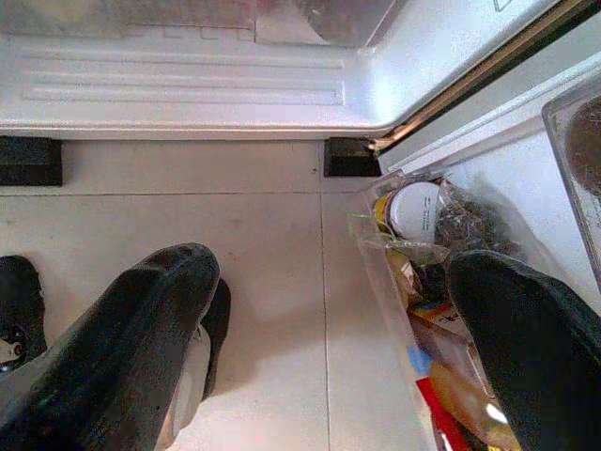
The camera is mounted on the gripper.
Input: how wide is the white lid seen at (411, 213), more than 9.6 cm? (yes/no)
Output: No.
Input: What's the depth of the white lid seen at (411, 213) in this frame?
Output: 38.3 cm.
